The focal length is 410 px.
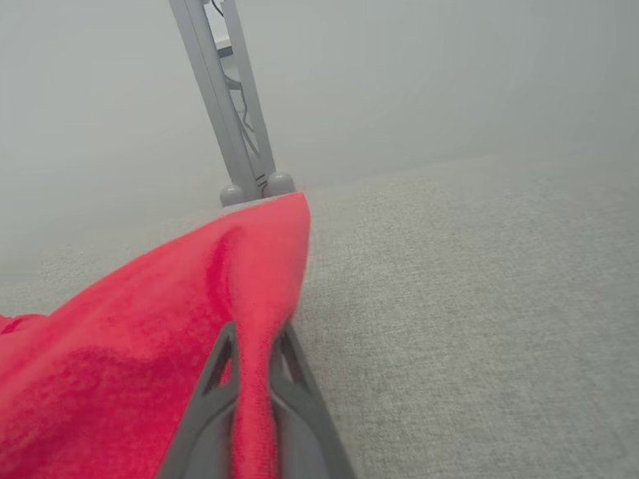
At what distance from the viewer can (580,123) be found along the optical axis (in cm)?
60.8

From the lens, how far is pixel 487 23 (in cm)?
54.0

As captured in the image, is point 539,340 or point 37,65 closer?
point 539,340

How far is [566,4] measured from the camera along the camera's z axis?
20.90 inches

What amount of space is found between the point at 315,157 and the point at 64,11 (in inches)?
14.79

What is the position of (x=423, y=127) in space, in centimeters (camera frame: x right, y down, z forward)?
(13.6, -14.9, 60.9)

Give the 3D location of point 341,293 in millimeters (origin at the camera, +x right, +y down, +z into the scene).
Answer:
(11, 27, 206)

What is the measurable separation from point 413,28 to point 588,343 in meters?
0.47

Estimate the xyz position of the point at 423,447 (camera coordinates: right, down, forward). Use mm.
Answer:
(34, 69, 135)

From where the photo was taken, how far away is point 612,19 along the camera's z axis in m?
0.54

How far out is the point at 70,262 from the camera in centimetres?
29.4

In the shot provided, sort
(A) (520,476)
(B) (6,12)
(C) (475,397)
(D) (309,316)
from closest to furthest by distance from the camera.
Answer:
(A) (520,476), (C) (475,397), (D) (309,316), (B) (6,12)

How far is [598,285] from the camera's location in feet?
0.62

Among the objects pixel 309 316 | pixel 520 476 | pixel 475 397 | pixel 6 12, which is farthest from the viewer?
pixel 6 12

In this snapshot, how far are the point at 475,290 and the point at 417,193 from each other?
4.14 inches

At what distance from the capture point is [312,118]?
601mm

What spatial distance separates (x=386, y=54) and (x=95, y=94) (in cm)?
38.9

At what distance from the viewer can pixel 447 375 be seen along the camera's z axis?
0.16 m

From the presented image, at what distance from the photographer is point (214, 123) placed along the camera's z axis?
589 mm

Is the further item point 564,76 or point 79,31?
point 564,76

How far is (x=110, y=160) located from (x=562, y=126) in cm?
63.4

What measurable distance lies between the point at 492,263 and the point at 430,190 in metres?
0.09

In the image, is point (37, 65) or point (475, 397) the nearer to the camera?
point (475, 397)
